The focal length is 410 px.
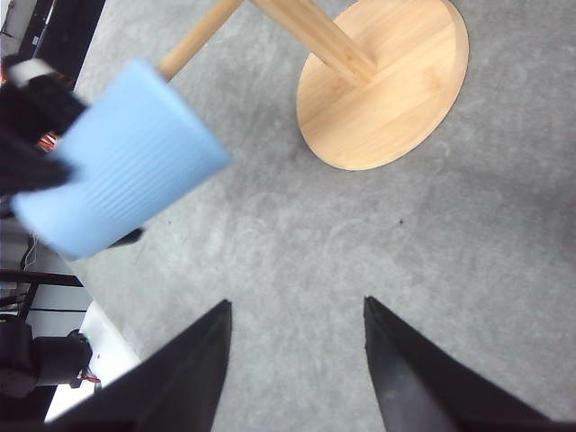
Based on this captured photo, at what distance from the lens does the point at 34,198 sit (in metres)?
0.20

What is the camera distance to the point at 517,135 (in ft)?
0.83

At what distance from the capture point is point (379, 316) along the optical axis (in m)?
0.11

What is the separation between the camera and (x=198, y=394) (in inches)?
3.64

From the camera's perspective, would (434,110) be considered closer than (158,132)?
No

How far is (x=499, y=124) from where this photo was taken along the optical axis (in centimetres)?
26.1

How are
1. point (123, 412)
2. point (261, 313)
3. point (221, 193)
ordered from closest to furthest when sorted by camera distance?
point (123, 412) → point (261, 313) → point (221, 193)

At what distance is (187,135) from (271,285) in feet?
0.68

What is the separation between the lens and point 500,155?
257 millimetres

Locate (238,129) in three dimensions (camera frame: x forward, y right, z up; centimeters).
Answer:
(43.9, -6.2, 9.3)

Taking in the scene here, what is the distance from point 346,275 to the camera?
0.31m

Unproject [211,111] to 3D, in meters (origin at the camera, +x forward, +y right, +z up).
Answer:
(0.480, -0.099, 0.122)

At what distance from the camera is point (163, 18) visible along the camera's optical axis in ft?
2.02

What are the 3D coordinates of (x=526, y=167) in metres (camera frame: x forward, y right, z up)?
(0.245, 0.138, 0.028)

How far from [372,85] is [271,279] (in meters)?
0.18

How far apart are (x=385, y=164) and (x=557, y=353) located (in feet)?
0.53

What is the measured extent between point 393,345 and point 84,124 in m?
0.17

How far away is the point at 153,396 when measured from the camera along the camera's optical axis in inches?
2.93

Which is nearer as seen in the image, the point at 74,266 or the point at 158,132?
the point at 158,132

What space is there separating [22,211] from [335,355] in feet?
0.72

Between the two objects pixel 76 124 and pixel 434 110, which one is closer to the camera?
pixel 76 124

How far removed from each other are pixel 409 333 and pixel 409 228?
19.3cm

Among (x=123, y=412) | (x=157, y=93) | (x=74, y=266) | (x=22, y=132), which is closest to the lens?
(x=123, y=412)
